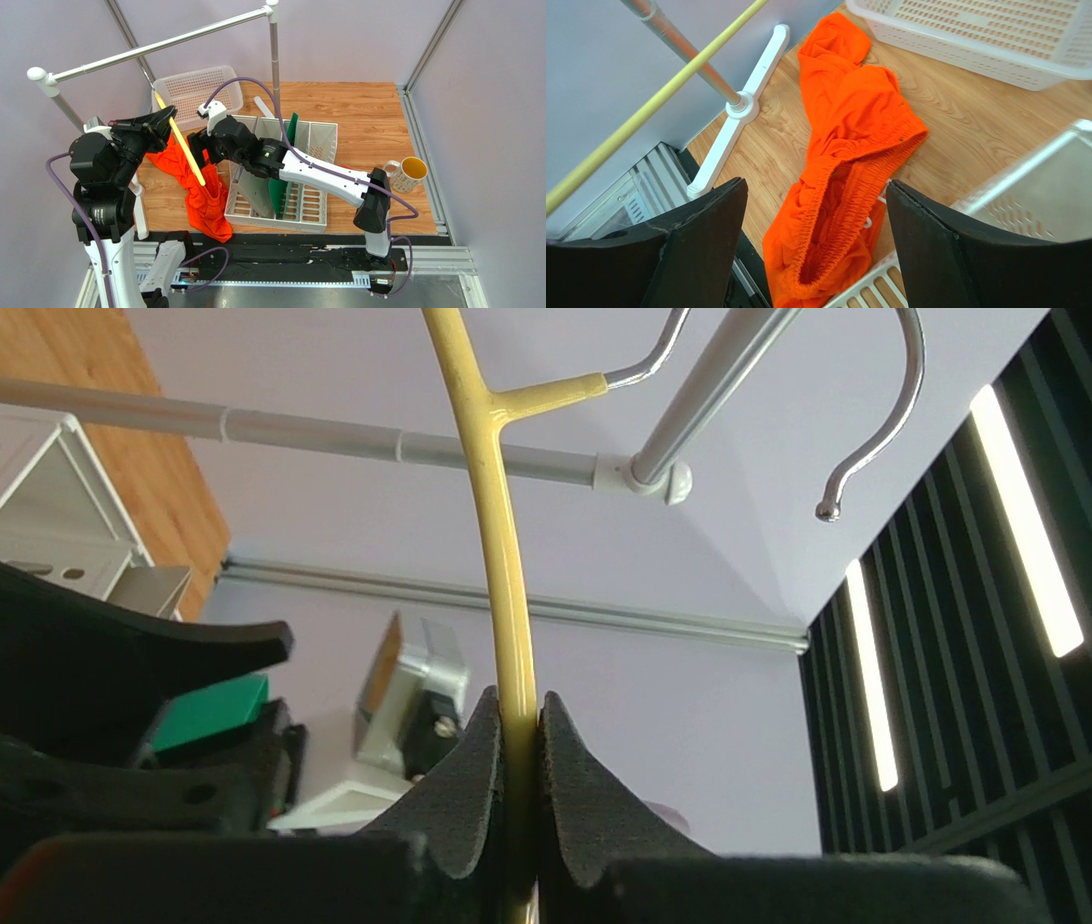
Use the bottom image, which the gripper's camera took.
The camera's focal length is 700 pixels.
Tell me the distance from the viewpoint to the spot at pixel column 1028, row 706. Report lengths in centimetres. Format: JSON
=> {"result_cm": 204.5}
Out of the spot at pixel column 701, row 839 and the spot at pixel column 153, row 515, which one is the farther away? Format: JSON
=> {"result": "spot at pixel column 701, row 839"}
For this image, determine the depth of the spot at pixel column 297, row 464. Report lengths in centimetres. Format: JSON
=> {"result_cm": 93.5}
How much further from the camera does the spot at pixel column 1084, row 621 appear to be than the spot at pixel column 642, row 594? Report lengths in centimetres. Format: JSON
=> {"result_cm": 79.2}
